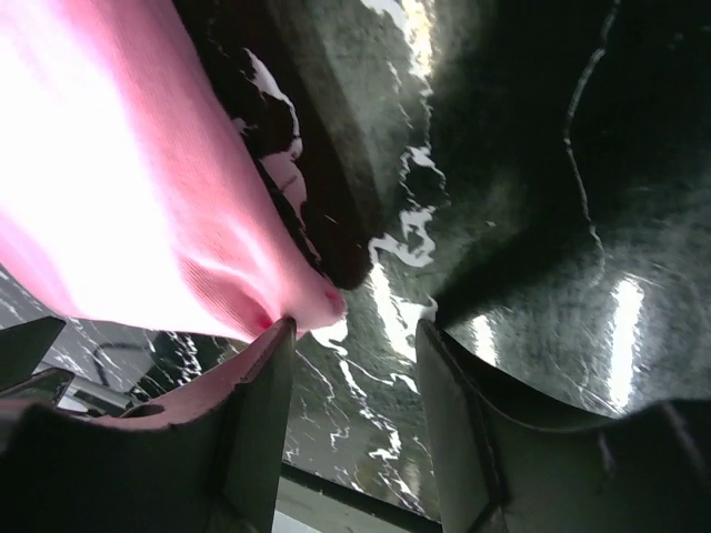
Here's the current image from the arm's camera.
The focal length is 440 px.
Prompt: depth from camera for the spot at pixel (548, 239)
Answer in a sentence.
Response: The spot at pixel (548, 239) is at a depth of 10.5 cm.

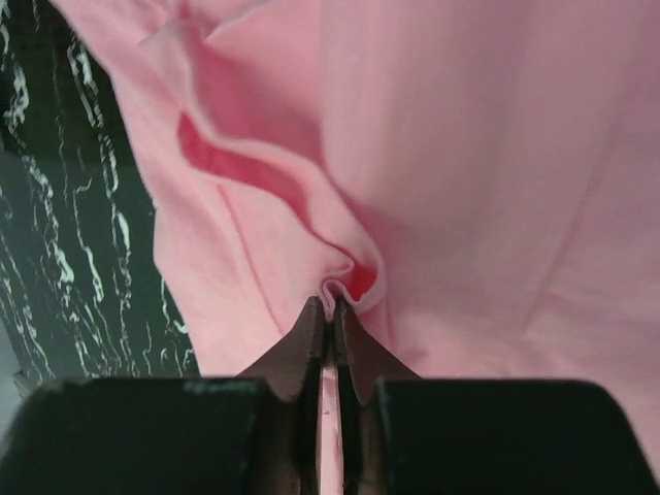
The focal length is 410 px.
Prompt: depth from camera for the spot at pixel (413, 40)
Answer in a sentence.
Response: The spot at pixel (413, 40) is at a depth of 12.1 cm.

